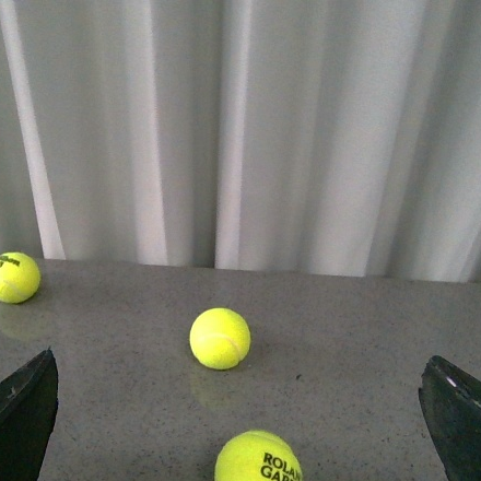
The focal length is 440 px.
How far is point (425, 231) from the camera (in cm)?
66.7
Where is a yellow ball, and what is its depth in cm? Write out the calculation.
Position in the image: (257, 467)
Edges: (214, 477), (302, 477)
Apparent size = 302 - 214 = 88 px
Physical size ~ 6.7 cm
Depth = focal length * physical size / apparent size = 440 * 6.7 / 88 = 33.5 cm
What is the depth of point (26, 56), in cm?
53.7
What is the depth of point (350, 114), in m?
0.564
